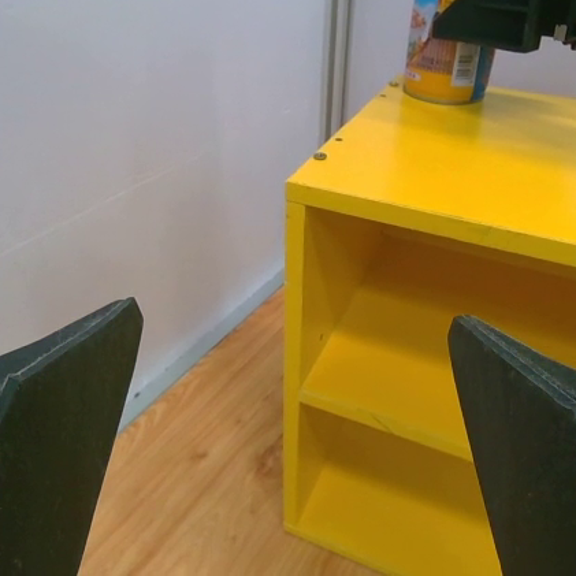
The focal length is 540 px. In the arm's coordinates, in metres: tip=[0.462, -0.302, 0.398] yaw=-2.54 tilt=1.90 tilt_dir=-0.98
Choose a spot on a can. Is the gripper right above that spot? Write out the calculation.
Can: pixel (446, 73)
Going straight down, the gripper lands at: (294, 396)
Error right in the image ≈ 0.104 m
Error up in the image ≈ 0.286 m
Image right, in the arm's axes = (cos(yaw), sin(yaw)) = (cos(-2.54), sin(-2.54)) = (-0.824, -0.566)
Image up, in the arm's axes = (-sin(yaw), cos(yaw)) = (0.566, -0.824)
Move = error right × image right + error up × image up = 0.104 × (-0.824, -0.566) + 0.286 × (0.566, -0.824) = (0.076, -0.295) m
Target = tip + move = (0.462, -0.302) + (0.076, -0.295) = (0.538, -0.597) m
Distance to move = √(0.076² + (-0.295)²) = 0.305 m
Lined up (within 0.02 m)? 0.305 ≥ 0.02, so no
